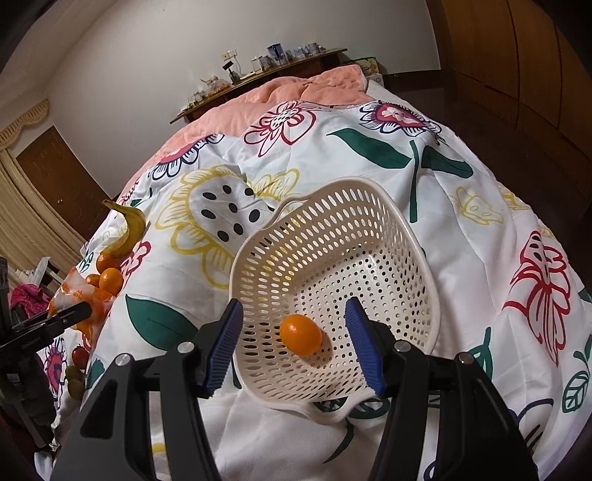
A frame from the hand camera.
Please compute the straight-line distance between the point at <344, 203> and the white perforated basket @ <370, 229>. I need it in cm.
3.6cm
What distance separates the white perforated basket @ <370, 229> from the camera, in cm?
20.6cm
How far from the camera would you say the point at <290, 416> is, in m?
0.130m
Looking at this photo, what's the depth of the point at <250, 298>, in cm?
22.8cm
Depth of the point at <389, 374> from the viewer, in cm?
6.5cm
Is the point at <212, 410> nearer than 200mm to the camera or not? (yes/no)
Yes
